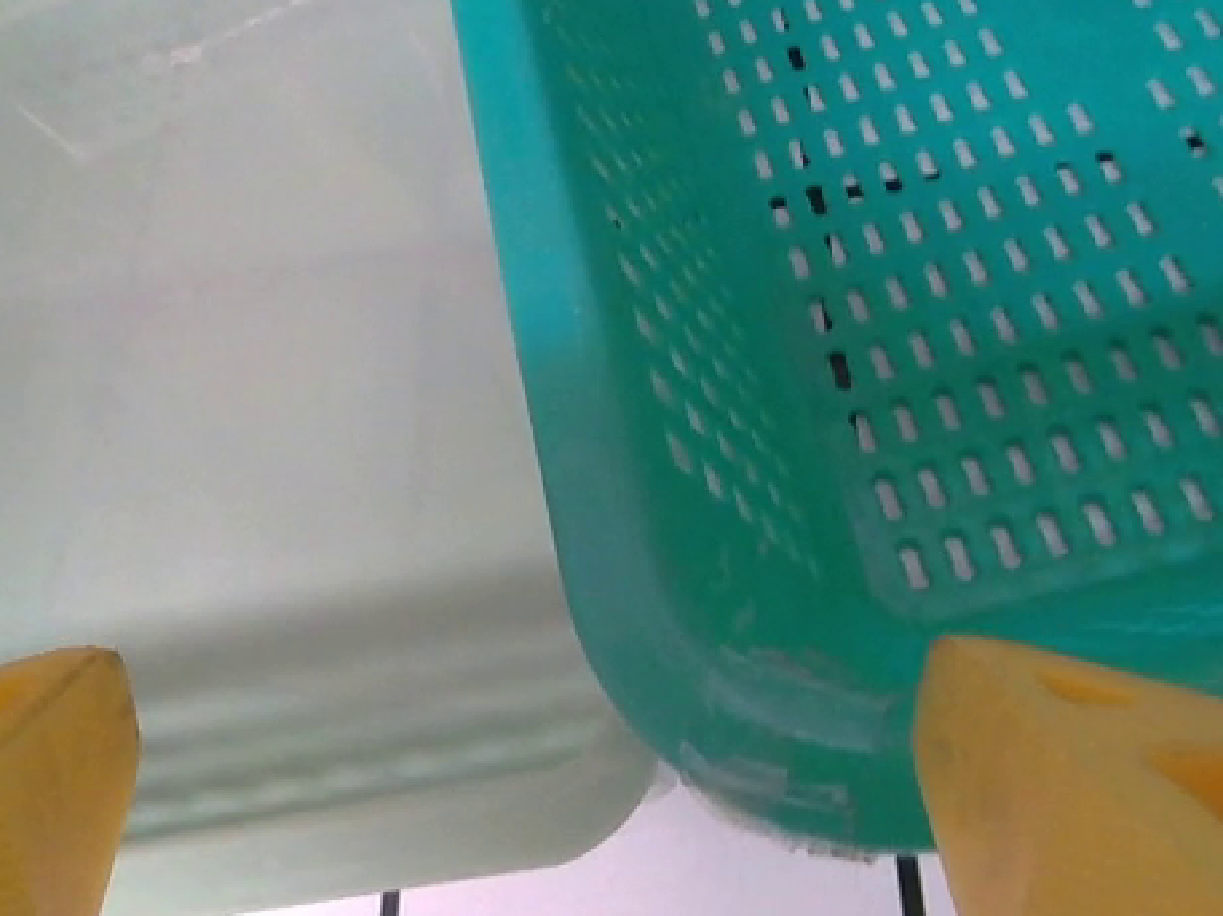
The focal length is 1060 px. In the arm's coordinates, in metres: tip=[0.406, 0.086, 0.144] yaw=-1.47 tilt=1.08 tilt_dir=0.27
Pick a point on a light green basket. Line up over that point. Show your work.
Light green basket: at (180, 349)
Spot straight below the gripper: (730, 863)
Error right in the image ≈ -0.136 m
Error up in the image ≈ 0.134 m
Image right, in the arm's axes = (cos(yaw), sin(yaw)) = (cos(-1.47), sin(-1.47)) = (0.101, -0.995)
Image up, in the arm's axes = (-sin(yaw), cos(yaw)) = (0.995, 0.101)
Move = error right * image right + error up * image up = -0.136 * (0.101, -0.995) + 0.134 * (0.995, 0.101) = (0.120, 0.149) m
Target = tip + move = (0.406, 0.086) + (0.120, 0.149) = (0.526, 0.235) m
Distance to move = sqrt(0.120^2 + 0.149^2) = 0.191 m
Lined up before the move (within 0.02 m)? 0.191 >= 0.02, so no
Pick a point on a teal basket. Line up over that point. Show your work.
Teal basket: at (929, 191)
Spot straight below the gripper: (730, 863)
Error right in the image ≈ 0.065 m
Error up in the image ≈ 0.139 m
Image right, in the arm's axes = (cos(yaw), sin(yaw)) = (cos(-1.47), sin(-1.47)) = (0.101, -0.995)
Image up, in the arm's axes = (-sin(yaw), cos(yaw)) = (0.995, 0.101)
Move = error right * image right + error up * image up = 0.065 * (0.101, -0.995) + 0.139 * (0.995, 0.101) = (0.145, -0.051) m
Target = tip + move = (0.406, 0.086) + (0.145, -0.051) = (0.551, 0.035) m
Distance to move = sqrt(0.145^2 + (-0.051)^2) = 0.154 m
Lined up before the move (within 0.02 m)? 0.154 >= 0.02, so no
